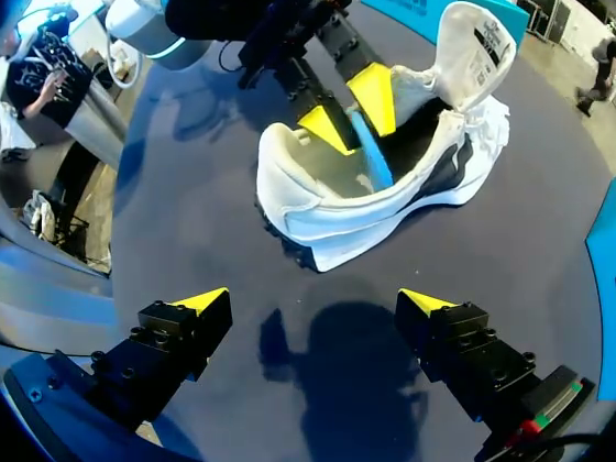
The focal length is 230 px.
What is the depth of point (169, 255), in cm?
22.2
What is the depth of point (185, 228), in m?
0.232
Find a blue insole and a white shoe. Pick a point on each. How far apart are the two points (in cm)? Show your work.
Blue insole: pixel (373, 154), depth ≈ 12.6 cm
White shoe: pixel (387, 204), depth ≈ 13.3 cm
Gap across the image ≈ 3.0 cm
Depth gap = 13.3 - 12.6 = 0.7 cm
Total distance = sqrt(gap across the image^2 + depth gap^2) = sqrt(3.0^2 + 0.7^2) = 3.1 cm
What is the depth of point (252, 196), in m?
0.237
